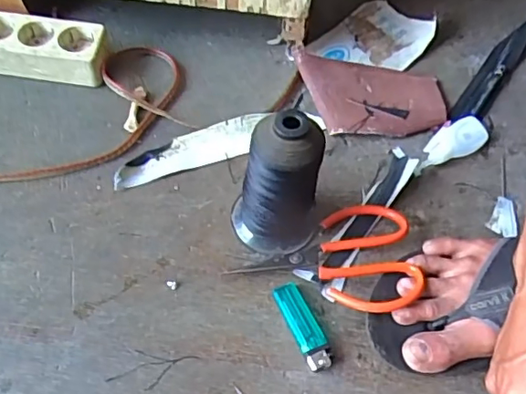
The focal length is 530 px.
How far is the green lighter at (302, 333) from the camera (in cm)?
46.7
